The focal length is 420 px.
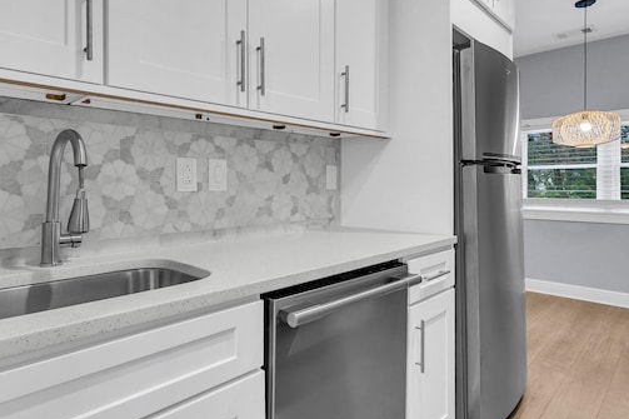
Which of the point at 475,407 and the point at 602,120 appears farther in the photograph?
the point at 602,120

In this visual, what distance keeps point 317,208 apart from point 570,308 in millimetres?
3044

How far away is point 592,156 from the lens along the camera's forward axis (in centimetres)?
415

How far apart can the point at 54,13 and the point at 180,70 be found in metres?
0.33

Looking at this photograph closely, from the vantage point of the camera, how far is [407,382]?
150 centimetres

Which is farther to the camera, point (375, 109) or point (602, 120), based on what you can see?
point (602, 120)

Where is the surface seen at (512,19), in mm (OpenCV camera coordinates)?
(1142, -1101, 2405)

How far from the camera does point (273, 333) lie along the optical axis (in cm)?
101

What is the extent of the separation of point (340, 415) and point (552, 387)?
178cm

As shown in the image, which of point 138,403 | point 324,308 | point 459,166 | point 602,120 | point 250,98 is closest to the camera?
point 138,403

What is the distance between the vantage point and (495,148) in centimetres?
189

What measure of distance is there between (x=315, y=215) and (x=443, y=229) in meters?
0.63

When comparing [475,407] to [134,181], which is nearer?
[134,181]

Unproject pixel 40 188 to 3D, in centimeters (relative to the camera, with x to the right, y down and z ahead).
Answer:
(-80, -6, 122)

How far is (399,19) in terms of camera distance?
1.97 meters

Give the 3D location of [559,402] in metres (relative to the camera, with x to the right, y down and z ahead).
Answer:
(1.28, 1.00, 2.23)

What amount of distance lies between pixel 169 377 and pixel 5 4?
0.88 metres

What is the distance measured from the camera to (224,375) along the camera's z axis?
0.92 m

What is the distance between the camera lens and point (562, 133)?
3578 mm

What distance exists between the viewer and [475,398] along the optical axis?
1.83 meters

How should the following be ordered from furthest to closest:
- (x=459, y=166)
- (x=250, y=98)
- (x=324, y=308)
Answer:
1. (x=459, y=166)
2. (x=250, y=98)
3. (x=324, y=308)

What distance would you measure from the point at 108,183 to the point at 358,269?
861mm

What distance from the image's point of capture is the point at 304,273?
3.65 ft
